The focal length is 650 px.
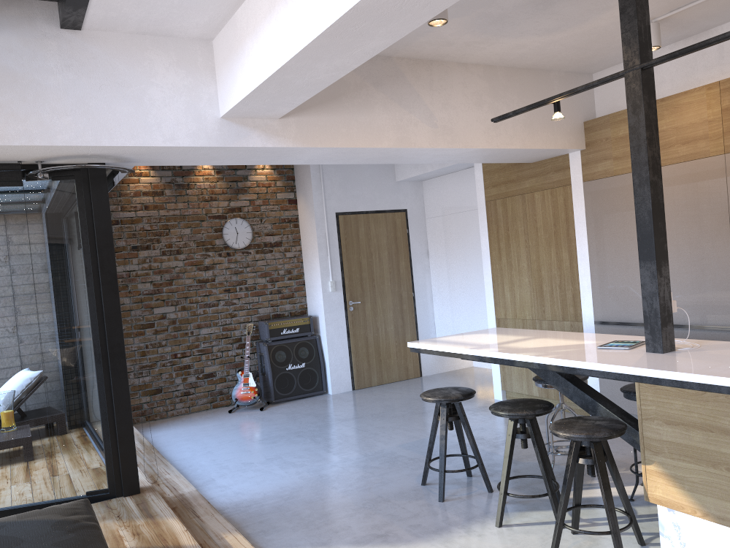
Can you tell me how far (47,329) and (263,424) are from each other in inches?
113

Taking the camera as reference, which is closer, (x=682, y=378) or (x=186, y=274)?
(x=682, y=378)

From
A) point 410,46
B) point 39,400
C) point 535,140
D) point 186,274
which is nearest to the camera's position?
point 39,400

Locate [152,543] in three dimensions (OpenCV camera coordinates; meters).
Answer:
(-1.06, 1.34, 3.21)

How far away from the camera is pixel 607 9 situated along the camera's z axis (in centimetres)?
390

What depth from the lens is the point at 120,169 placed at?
154 inches

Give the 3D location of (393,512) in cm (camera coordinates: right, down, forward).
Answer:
(17, 142, 384)

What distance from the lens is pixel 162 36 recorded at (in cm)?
366

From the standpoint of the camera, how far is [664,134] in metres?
4.66

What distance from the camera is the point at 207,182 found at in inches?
292

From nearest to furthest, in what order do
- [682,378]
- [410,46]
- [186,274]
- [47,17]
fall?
[682,378]
[47,17]
[410,46]
[186,274]

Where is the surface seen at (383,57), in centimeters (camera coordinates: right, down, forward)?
(12, -145, 437)

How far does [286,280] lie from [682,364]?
5482mm

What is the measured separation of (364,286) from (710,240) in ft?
13.6

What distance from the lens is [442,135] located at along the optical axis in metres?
4.59

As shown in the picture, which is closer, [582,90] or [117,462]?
[582,90]

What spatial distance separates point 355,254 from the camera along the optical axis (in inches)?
306

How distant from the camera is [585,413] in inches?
220

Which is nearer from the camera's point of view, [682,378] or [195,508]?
[682,378]

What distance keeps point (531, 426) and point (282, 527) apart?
1.56 metres

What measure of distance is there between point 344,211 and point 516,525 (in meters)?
4.85

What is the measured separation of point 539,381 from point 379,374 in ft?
12.6

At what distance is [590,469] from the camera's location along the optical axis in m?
3.08
